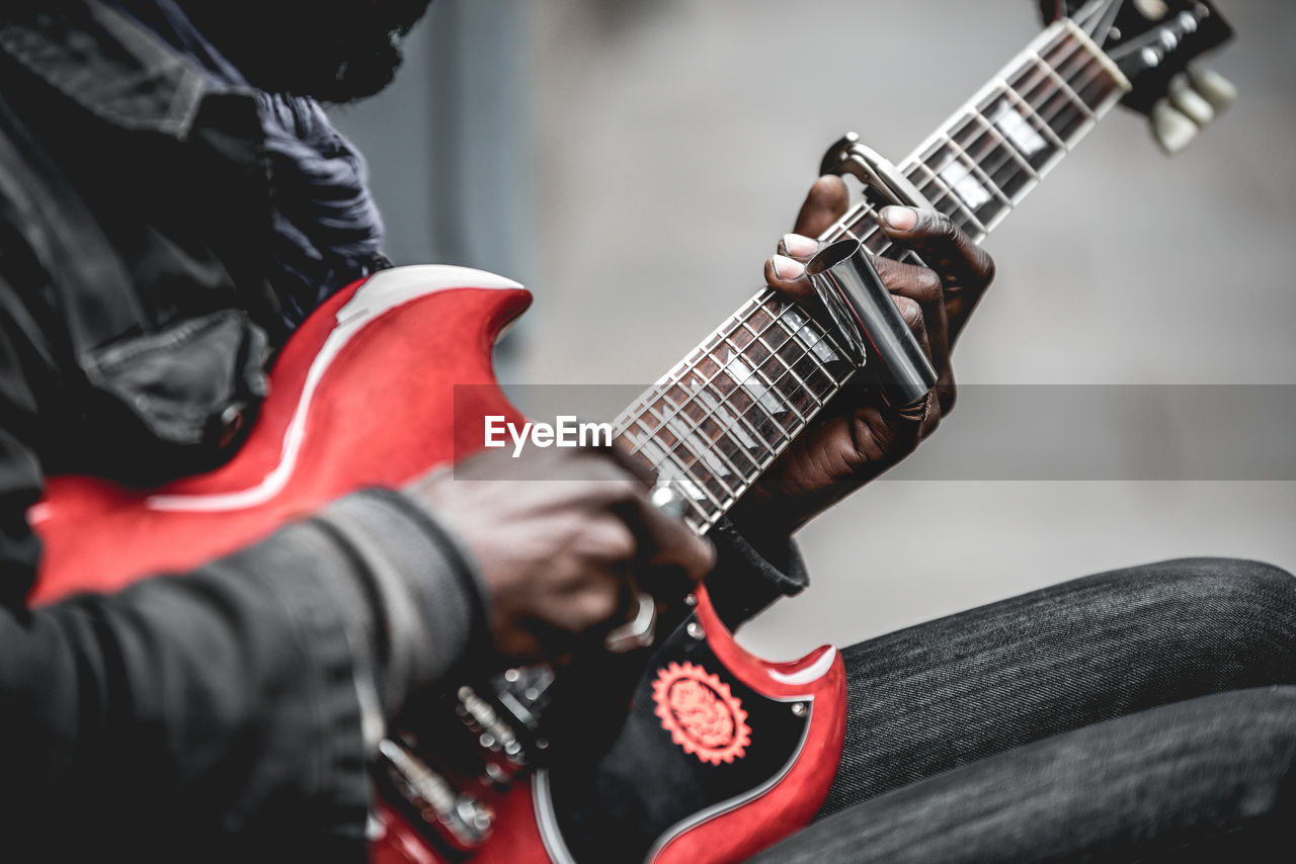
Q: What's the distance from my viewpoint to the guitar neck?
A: 53 centimeters
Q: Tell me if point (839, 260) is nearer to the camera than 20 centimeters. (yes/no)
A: no
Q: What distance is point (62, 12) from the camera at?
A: 41 centimeters
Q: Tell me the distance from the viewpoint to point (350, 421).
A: 43 centimeters
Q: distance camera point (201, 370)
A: 41 centimeters
